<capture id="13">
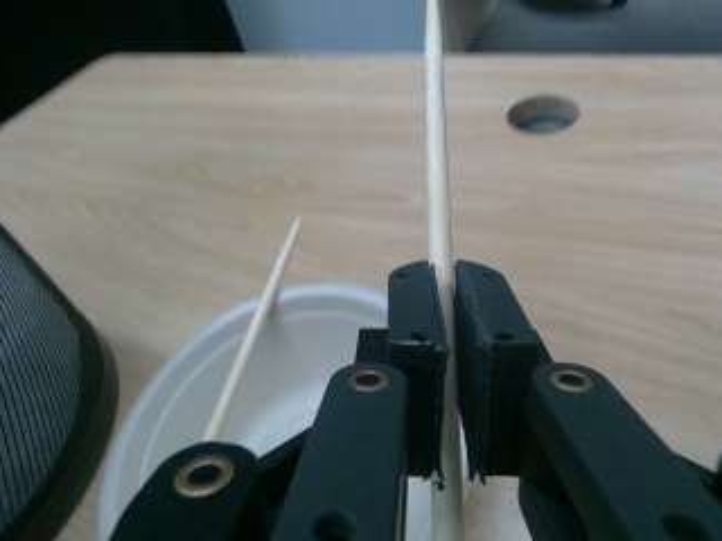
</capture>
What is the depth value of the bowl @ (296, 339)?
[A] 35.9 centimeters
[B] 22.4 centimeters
[B]

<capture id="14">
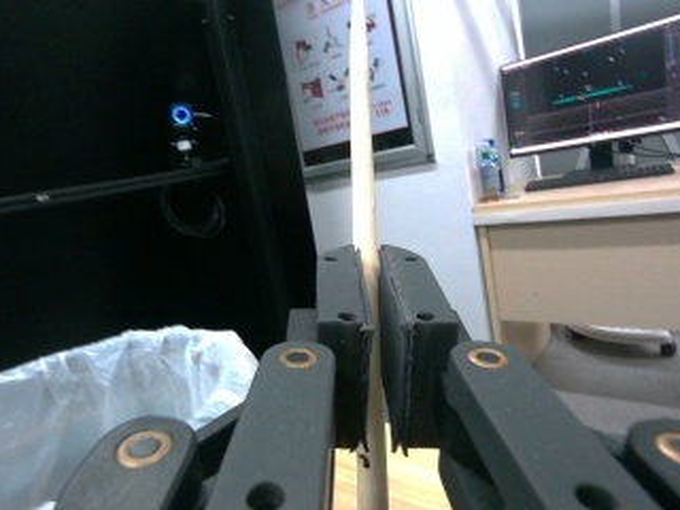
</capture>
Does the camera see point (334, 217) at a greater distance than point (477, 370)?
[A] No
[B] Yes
[B]

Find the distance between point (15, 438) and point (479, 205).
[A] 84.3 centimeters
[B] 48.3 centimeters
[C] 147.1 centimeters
[C]

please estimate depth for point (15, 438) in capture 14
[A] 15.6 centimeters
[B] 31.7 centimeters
[B]

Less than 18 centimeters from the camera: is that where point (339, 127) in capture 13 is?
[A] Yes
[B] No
[B]

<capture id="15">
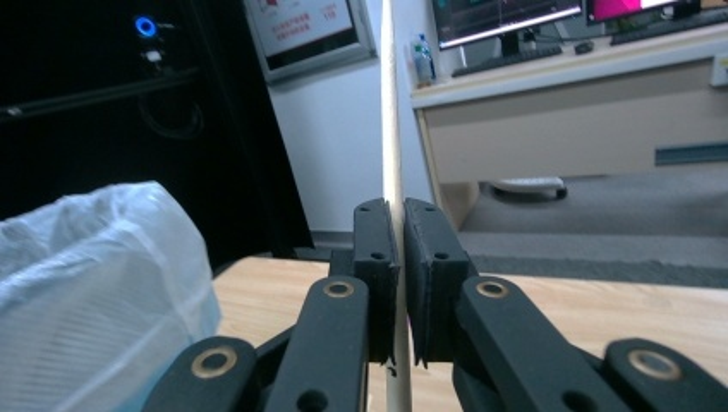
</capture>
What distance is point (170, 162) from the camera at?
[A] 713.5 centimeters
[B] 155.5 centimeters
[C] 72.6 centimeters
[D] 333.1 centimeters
[B]

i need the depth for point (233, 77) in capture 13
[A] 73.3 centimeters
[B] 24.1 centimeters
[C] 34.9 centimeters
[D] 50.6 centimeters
[D]

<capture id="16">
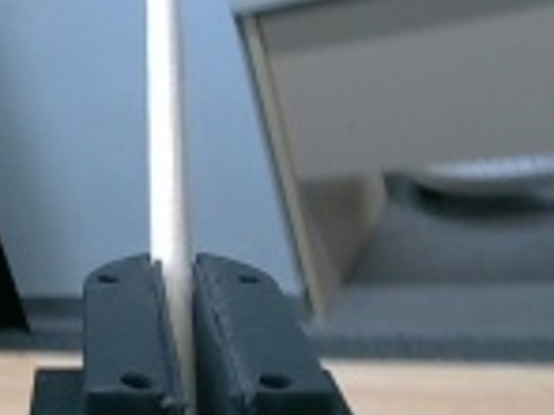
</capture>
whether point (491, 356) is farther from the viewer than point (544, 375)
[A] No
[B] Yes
[B]

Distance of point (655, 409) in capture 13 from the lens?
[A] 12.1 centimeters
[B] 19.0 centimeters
[B]

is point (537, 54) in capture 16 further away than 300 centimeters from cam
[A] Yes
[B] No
[B]

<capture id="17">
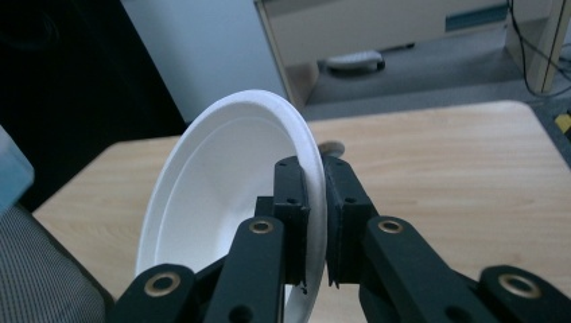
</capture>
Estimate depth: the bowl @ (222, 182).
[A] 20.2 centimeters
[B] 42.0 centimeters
[A]

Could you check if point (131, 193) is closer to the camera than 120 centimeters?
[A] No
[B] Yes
[B]

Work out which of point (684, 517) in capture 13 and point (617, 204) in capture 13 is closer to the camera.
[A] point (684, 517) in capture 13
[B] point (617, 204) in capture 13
[A]

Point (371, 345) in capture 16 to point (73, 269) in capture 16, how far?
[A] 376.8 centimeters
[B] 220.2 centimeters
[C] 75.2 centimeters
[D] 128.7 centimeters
[C]

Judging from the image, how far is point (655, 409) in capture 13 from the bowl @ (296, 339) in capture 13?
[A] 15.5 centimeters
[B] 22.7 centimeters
[A]

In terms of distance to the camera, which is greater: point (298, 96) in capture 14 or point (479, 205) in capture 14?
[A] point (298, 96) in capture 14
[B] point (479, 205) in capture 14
[A]

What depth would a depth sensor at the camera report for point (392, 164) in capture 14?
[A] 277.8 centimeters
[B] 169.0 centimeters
[B]

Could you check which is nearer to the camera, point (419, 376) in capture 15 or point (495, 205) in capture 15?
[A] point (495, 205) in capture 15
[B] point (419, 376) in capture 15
[B]

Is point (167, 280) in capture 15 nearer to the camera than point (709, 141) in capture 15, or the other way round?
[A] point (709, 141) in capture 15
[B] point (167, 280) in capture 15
[B]

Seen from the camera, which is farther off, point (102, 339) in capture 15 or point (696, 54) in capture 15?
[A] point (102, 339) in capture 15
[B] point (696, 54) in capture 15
[B]

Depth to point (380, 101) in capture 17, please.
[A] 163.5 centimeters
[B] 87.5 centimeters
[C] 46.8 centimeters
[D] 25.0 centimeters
[A]

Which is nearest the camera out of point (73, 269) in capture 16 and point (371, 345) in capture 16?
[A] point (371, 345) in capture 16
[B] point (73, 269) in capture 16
[A]

